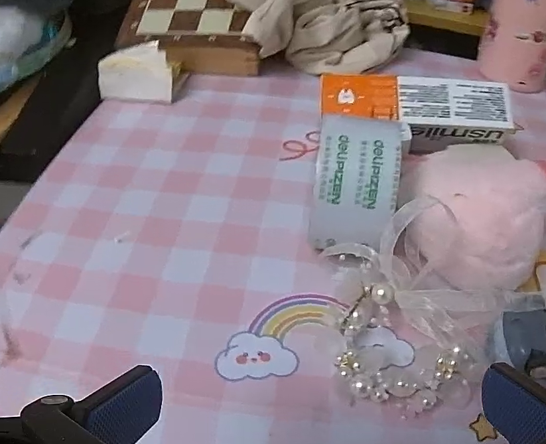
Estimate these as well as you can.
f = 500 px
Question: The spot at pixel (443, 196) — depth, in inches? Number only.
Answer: 10.6

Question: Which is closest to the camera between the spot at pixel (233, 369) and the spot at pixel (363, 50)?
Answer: spot at pixel (233, 369)

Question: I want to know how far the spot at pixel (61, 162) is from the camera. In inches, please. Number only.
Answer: 15.3

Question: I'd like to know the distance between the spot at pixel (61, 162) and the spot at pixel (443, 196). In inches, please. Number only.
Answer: 11.8

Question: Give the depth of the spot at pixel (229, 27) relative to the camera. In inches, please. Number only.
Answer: 18.3

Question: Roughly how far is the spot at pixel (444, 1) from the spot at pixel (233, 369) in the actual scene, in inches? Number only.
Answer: 22.0

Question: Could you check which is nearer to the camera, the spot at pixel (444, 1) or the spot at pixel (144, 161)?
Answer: spot at pixel (144, 161)

